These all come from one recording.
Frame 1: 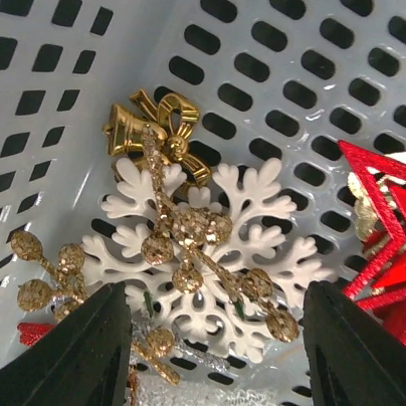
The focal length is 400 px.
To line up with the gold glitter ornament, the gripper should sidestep left.
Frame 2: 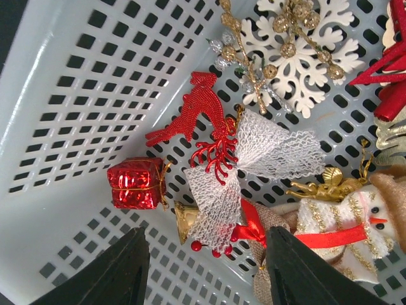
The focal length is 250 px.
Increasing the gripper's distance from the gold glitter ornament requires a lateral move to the left.
